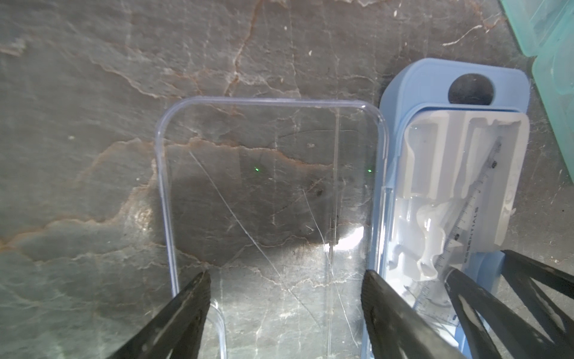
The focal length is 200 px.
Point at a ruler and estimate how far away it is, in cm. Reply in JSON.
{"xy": [433, 305], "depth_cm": 13.6}
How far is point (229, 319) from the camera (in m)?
0.11
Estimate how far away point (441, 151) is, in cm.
10.1
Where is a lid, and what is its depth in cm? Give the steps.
Location: (272, 168)
Endpoints: (164, 225), (381, 230)
Size in pixels = sqrt((381 - 164)**2 + (230 - 225)**2) = 217 px
Physical size ~ 11.2 cm
Depth = focal length * physical size / size in pixels = 200 * 11.2 / 217 = 10.3 cm
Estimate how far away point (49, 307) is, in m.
0.08
